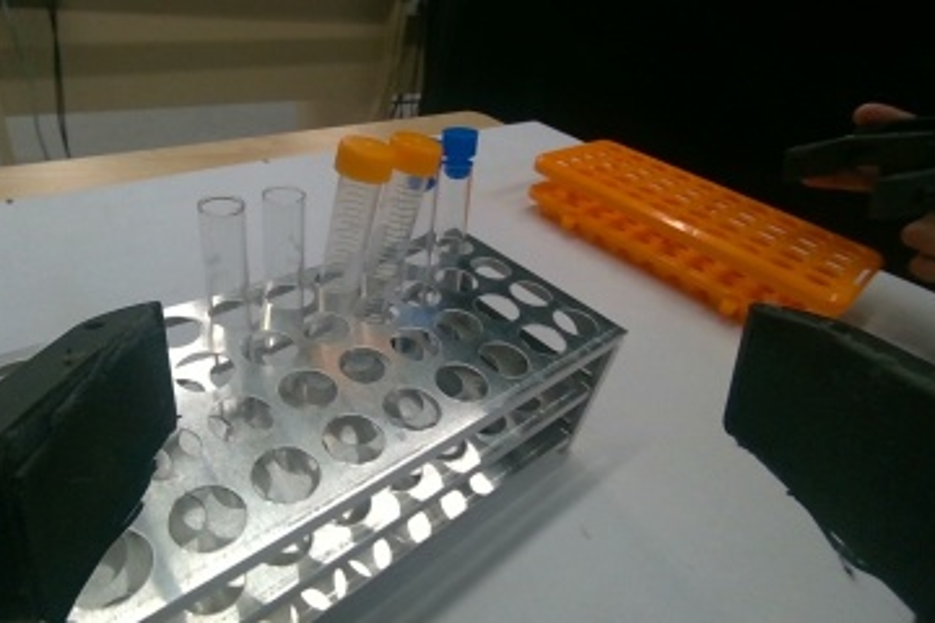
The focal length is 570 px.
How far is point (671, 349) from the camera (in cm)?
36.4
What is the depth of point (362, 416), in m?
0.176
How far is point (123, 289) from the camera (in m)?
0.326
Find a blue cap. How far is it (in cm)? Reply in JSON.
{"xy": [461, 136], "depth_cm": 24.6}
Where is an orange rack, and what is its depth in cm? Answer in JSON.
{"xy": [728, 247], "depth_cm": 38.7}
